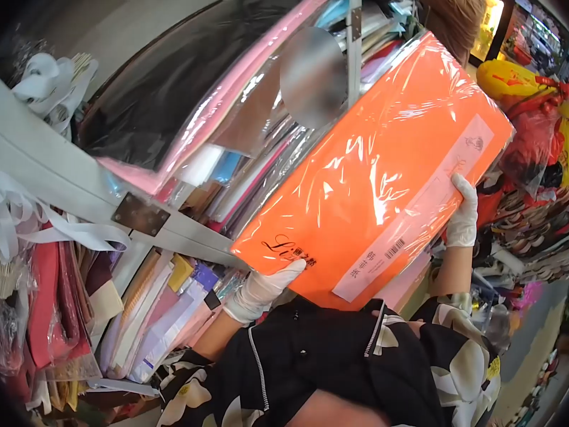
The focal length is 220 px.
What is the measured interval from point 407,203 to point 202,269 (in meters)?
0.462

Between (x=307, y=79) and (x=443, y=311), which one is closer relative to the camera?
(x=443, y=311)

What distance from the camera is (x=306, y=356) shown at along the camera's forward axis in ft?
0.692

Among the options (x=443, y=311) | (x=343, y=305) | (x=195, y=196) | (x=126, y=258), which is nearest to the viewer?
(x=443, y=311)

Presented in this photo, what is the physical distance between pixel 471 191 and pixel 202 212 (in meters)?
0.567

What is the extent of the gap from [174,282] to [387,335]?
421mm

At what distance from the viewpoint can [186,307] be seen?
0.465 metres

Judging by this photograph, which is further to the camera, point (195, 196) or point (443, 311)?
point (195, 196)

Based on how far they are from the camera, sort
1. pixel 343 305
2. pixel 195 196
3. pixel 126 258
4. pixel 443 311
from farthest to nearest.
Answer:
pixel 195 196 > pixel 343 305 > pixel 126 258 > pixel 443 311

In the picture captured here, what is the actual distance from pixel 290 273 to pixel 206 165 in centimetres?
20.0

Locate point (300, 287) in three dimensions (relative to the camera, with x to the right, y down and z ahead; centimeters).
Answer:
(2.6, 12.4, 34.8)

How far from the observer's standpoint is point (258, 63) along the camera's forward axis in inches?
8.81

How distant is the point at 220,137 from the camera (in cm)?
21.1

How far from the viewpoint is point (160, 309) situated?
1.343 ft

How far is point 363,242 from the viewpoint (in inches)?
13.81

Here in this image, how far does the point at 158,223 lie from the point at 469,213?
1.808 feet

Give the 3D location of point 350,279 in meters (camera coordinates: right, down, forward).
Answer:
(0.117, 0.117, 0.363)

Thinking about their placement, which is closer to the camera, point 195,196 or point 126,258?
point 126,258

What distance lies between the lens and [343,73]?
19.00 inches

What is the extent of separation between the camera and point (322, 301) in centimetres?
36.2

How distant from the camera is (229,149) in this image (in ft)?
0.703

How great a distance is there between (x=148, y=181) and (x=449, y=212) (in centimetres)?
45.6

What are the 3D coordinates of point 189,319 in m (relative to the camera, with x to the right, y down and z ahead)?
(-0.238, 0.262, 0.460)
